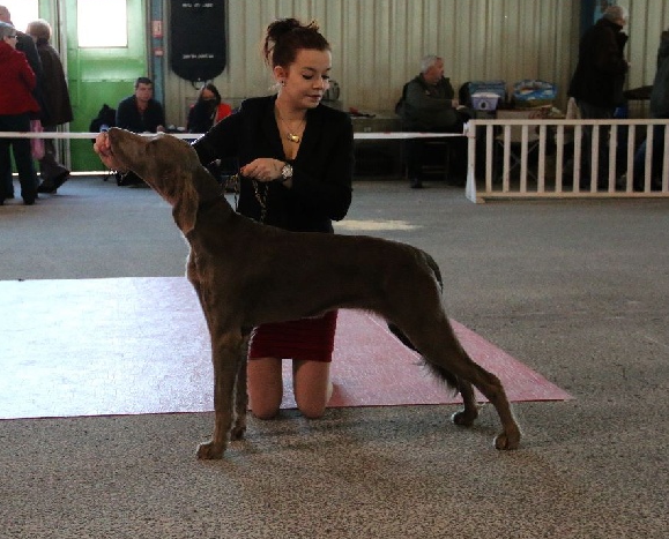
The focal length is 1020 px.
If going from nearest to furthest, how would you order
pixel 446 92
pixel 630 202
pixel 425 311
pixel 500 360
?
pixel 425 311 → pixel 500 360 → pixel 630 202 → pixel 446 92

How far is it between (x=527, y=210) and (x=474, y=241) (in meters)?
1.67

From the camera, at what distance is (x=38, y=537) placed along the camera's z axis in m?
1.67

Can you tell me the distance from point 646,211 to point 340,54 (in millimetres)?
4355

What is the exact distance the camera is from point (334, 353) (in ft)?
9.85

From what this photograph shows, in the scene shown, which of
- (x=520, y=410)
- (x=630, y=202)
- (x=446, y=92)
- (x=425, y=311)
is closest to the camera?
(x=425, y=311)

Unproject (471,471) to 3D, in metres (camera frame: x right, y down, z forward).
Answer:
(0.28, 0.41, 2.07)

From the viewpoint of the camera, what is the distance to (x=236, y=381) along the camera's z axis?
2220 millimetres

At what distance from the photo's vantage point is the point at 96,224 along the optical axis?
638 cm

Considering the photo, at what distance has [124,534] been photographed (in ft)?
5.54

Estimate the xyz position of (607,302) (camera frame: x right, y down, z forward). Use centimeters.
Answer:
(104, 13, 387)

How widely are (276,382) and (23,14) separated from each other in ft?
27.8

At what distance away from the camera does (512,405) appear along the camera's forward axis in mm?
2522

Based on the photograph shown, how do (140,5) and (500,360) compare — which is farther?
(140,5)

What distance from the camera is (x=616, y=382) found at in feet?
9.05

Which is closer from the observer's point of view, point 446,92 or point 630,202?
point 630,202

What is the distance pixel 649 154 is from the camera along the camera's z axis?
787 centimetres

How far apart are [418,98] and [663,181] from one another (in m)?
2.20

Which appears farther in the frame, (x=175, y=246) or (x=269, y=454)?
(x=175, y=246)

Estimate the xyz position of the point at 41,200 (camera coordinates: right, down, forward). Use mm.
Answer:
(-2225, -525, 7756)

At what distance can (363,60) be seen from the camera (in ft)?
34.2

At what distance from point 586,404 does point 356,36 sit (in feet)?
27.2

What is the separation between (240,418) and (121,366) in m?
0.67
